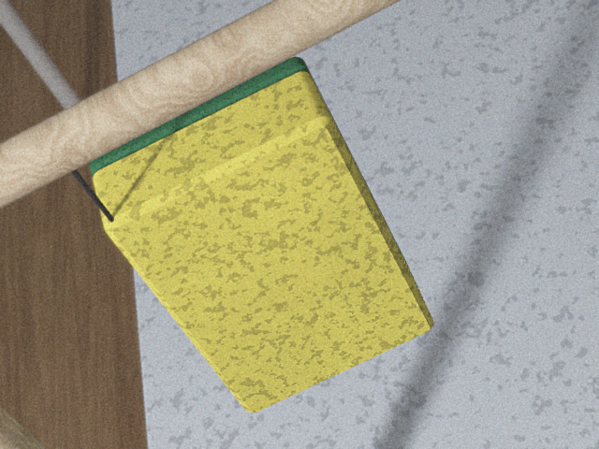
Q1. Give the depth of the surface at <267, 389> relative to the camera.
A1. 403 millimeters

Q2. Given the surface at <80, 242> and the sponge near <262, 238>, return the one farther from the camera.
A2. The surface at <80, 242>

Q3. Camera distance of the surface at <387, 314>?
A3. 393 millimeters

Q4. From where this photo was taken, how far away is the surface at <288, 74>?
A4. 349 millimeters

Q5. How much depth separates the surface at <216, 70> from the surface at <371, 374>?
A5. 325 millimeters

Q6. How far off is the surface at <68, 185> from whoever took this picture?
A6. 1889 millimeters

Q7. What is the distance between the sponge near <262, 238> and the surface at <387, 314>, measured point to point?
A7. 59 millimeters

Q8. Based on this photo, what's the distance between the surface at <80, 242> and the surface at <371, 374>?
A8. 1223 millimeters

